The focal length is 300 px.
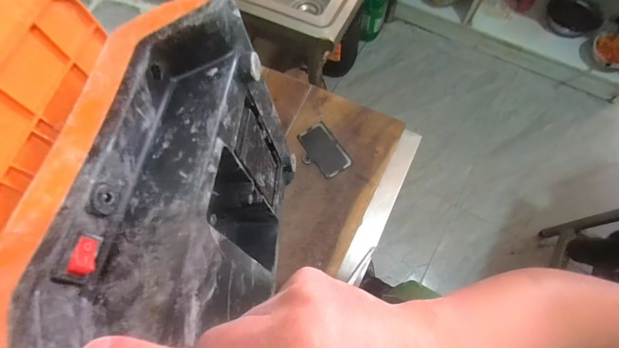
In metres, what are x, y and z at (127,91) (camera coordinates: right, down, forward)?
(-0.101, -0.046, 0.168)

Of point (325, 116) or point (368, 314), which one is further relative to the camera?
point (325, 116)

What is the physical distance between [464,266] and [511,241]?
1.013 ft

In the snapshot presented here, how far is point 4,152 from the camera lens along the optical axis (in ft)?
0.503

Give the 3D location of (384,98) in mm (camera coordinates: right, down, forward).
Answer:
(398, -403, 1608)

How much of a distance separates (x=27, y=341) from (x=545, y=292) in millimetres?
274

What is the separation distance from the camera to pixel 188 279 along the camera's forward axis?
5.84 inches

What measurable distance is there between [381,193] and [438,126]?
1.057 meters

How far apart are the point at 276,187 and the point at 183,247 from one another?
0.170 metres

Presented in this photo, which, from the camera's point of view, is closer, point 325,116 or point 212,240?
point 212,240

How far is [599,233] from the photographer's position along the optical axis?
43.83 inches

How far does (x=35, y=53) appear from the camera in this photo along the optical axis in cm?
17.0

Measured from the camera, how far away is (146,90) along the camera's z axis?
0.180 meters

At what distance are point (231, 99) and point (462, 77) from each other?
171.5cm

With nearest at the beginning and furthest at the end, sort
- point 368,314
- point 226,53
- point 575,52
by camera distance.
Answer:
point 368,314
point 226,53
point 575,52

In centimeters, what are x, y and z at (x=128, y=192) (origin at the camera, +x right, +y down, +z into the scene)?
(-9.7, 1.0, 16.3)

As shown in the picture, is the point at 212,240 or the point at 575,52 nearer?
the point at 212,240

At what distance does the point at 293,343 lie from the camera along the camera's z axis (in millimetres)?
113

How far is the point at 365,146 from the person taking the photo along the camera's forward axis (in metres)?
0.589

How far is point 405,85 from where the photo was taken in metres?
1.628

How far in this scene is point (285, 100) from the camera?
2.126ft

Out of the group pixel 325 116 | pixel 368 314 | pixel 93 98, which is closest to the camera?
pixel 368 314

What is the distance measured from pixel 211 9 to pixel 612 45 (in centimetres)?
201.0
